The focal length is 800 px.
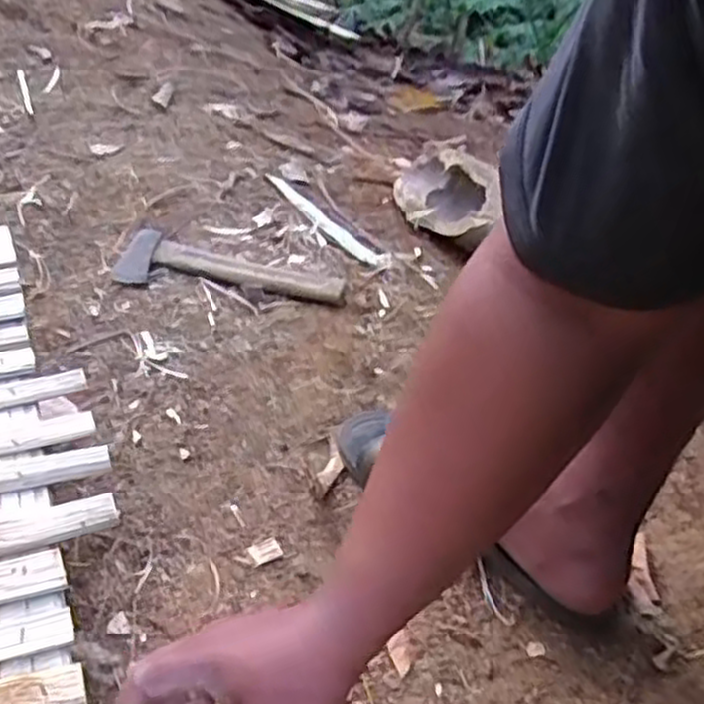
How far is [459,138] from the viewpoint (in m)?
1.707

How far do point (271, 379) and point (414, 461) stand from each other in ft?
1.456

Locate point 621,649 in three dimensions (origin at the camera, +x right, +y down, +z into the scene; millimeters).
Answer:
(208, 234, 628)

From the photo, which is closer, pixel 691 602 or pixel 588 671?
pixel 588 671

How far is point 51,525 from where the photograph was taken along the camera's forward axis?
0.499 m

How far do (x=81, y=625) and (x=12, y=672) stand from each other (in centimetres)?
13.6

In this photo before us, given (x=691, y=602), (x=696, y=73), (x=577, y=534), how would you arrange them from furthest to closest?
(x=691, y=602), (x=577, y=534), (x=696, y=73)

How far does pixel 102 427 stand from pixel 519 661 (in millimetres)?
424

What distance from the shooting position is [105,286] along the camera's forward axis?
0.933m

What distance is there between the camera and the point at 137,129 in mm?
1308

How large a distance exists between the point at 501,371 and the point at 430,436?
0.150ft

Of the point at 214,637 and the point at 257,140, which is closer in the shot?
the point at 214,637

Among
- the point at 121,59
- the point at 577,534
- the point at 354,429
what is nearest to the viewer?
the point at 577,534

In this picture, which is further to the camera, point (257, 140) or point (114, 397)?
point (257, 140)

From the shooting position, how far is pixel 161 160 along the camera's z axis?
48.32 inches

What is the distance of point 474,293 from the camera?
15.55 inches

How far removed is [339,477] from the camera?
719 millimetres

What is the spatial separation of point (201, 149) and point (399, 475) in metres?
1.006

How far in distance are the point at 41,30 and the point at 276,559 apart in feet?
4.649

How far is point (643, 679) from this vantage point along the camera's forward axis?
60.6 cm

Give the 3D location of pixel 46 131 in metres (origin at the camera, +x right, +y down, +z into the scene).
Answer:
(-0.487, -0.348, 1.262)

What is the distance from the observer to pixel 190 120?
1370 millimetres

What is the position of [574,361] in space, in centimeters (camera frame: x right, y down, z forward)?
(10.3, 0.6, 39.4)
